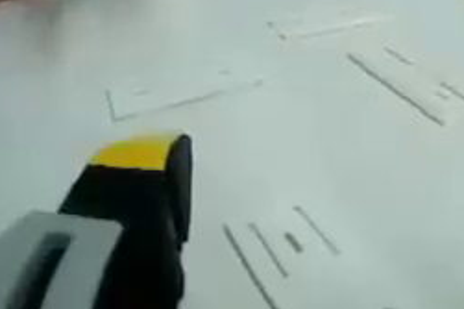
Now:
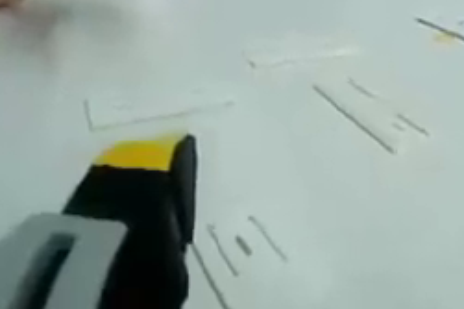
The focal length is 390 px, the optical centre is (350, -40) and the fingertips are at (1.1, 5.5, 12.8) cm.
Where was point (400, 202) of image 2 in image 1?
[452, 179]
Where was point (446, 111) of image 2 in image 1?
out of view
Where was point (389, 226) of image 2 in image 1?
[444, 207]
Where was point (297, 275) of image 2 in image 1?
[352, 269]
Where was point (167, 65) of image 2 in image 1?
[189, 43]
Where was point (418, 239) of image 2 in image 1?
out of view
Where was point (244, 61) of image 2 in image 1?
[273, 34]
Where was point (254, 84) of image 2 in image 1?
[283, 58]
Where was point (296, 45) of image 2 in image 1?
[323, 14]
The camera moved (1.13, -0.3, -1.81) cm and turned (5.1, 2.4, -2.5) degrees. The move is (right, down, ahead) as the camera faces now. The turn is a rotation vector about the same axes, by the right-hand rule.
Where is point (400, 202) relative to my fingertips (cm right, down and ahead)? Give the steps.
In image 1: (452, 179)
Lens distortion: too large to triangulate
Depth ≈ 17.0 cm
Right of the camera ≈ 2.5 cm
Down from the camera ≈ 12.3 cm
From the fingertips = (right, down, depth) - fingertips = (2.5, 12.3, 17.0) - (1.1, 5.5, 12.8) = (1.4, 6.8, 4.2) cm
If I closed now, would that point be between the fingertips? no
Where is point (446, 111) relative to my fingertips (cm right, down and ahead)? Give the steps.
In image 1: out of view, so can't triangulate
Depth ≈ 26.6 cm
Right of the camera ≈ 7.1 cm
Down from the camera ≈ 11.2 cm
From the fingertips = (right, down, depth) - fingertips = (7.1, 11.2, 26.6) - (1.1, 5.5, 12.8) = (6.0, 5.7, 13.8) cm
If I closed now, would that point be between the fingertips? no
